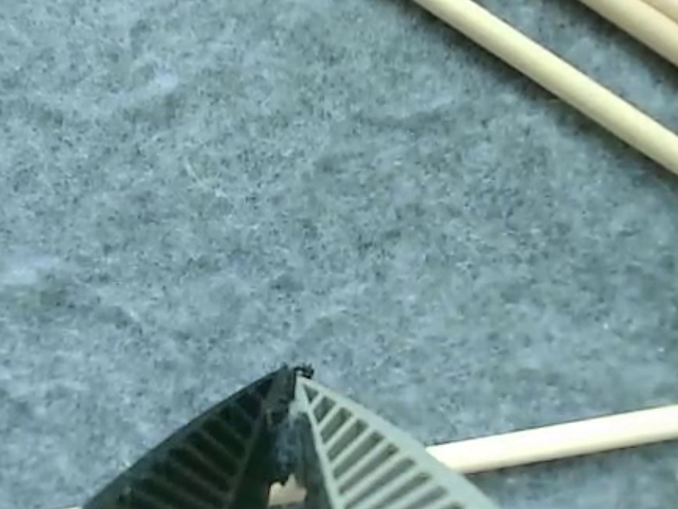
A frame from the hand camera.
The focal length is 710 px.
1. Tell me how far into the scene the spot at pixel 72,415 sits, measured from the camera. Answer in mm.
134 mm.
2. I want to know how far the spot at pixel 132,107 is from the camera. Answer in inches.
5.6 in.
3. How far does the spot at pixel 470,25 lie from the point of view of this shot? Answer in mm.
136 mm.
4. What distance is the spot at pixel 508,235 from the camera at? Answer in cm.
13.3 cm.
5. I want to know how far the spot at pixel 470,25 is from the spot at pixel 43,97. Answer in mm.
86 mm.
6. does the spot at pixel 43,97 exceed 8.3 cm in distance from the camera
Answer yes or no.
Yes.
